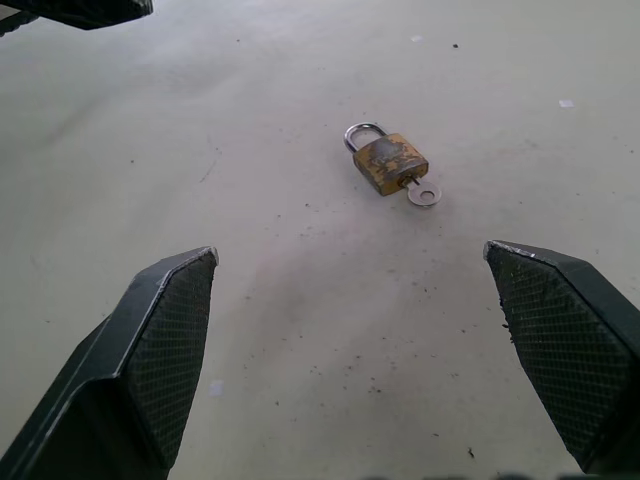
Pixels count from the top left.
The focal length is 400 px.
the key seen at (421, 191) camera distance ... 16 cm
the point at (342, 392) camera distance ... 12 cm
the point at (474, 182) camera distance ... 16 cm
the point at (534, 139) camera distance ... 17 cm
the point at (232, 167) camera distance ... 19 cm
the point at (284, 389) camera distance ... 12 cm
